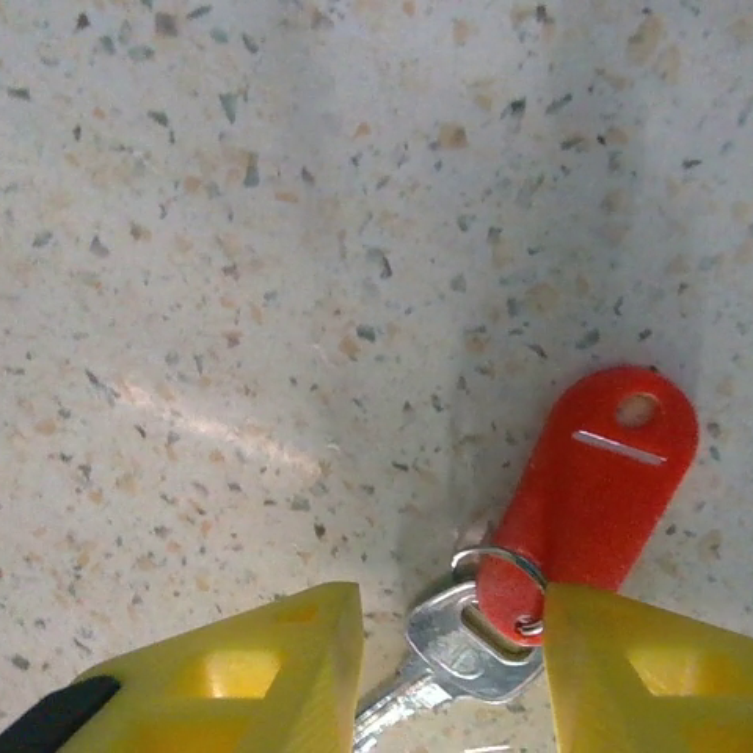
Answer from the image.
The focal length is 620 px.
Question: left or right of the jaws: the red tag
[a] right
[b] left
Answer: a

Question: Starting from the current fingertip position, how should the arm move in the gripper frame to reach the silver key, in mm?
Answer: Left: 0 mm, down: 17 mm, forward: 7 mm.

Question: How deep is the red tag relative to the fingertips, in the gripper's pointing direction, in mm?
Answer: 5 mm.

